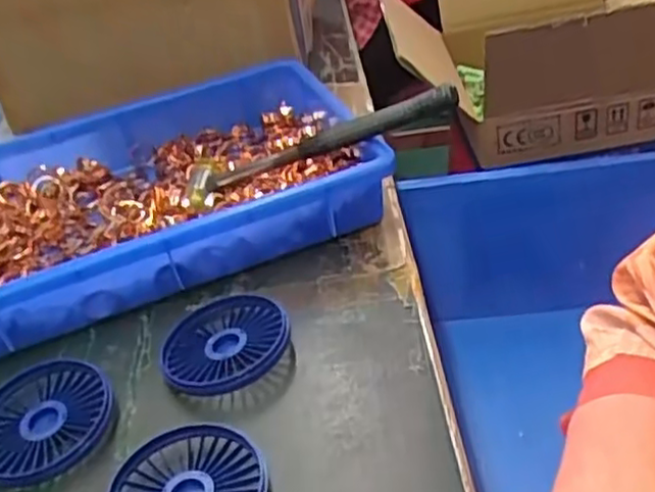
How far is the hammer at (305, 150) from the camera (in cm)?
57.9
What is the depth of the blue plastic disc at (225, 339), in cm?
48.7
